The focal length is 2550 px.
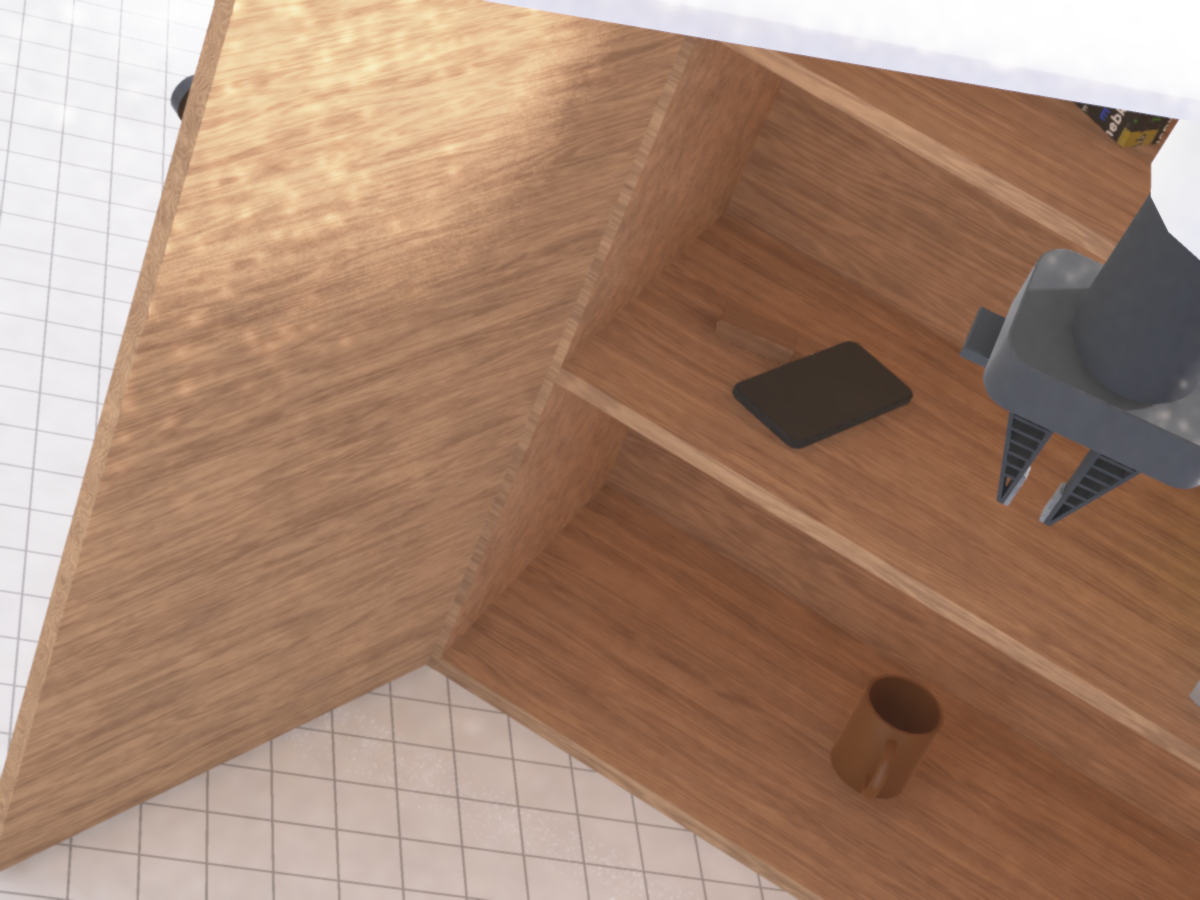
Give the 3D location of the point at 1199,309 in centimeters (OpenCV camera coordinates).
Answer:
(17.2, -4.0, 73.3)

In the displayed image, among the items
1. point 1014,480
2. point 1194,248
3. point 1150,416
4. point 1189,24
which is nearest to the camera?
point 1189,24

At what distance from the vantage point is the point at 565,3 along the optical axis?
16.61 inches

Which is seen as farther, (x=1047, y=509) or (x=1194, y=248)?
(x=1047, y=509)

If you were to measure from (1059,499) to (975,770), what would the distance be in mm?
1310

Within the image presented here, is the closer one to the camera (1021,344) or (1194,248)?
(1194,248)

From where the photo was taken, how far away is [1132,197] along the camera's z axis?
166.3 cm

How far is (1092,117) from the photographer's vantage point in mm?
1727

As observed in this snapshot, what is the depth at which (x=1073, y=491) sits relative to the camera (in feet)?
2.804

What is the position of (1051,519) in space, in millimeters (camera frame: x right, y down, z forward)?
(155, 24, 874)

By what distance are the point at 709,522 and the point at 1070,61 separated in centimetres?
171.1

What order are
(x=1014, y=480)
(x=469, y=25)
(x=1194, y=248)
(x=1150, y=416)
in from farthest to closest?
(x=469, y=25)
(x=1014, y=480)
(x=1150, y=416)
(x=1194, y=248)

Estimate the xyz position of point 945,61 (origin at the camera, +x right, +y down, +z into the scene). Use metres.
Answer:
(0.068, -0.077, 0.503)

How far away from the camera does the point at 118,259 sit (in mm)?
2301

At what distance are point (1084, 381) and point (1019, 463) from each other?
0.265 feet

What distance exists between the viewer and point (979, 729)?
7.152 feet

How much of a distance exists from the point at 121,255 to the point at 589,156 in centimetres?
75.1

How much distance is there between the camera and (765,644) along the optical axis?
2171 millimetres

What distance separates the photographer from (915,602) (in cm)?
217.5

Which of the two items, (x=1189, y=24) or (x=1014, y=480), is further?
(x=1014, y=480)

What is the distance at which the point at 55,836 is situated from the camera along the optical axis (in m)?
1.768

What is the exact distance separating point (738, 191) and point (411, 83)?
0.629 m

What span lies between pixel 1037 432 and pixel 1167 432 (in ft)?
0.224
